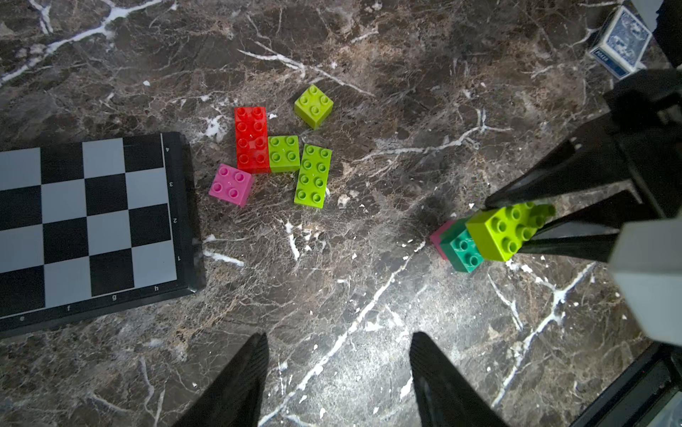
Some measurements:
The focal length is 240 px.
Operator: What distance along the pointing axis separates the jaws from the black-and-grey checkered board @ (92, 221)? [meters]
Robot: Approximately 0.114 m
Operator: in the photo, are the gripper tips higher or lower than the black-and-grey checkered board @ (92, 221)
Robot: Lower
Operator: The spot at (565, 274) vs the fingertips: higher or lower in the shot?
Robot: Higher
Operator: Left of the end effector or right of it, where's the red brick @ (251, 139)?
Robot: Left
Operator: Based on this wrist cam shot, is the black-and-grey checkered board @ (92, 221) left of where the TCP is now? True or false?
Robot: True
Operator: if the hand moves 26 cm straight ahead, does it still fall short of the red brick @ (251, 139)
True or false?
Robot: False
